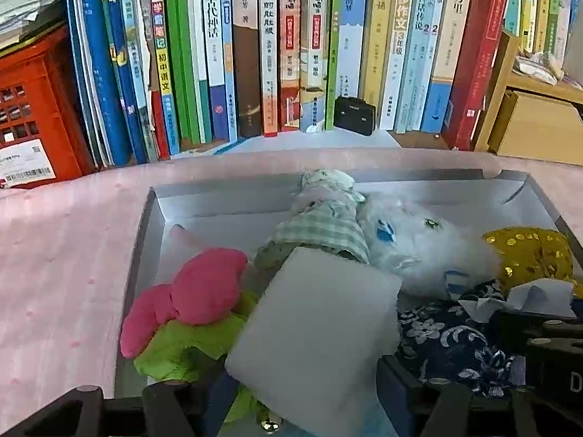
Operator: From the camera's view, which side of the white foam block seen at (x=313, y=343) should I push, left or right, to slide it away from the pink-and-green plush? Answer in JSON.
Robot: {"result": "left"}
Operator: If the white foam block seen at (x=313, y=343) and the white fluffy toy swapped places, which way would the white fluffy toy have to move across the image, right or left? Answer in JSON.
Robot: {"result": "left"}
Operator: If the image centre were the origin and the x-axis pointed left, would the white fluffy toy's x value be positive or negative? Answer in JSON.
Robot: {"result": "negative"}
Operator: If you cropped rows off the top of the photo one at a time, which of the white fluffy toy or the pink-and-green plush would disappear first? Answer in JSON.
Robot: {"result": "the white fluffy toy"}
